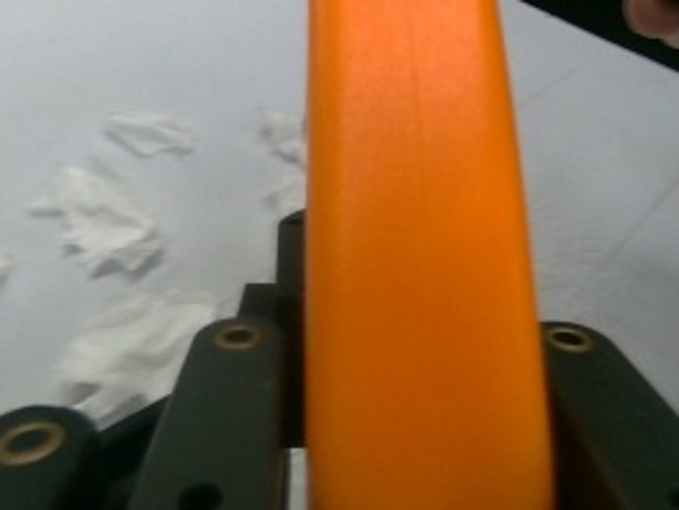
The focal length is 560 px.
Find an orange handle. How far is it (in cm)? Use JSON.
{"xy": [430, 482], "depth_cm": 6.1}
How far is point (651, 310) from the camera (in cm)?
23.1
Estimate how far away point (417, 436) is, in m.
0.063
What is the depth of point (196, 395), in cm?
7.1
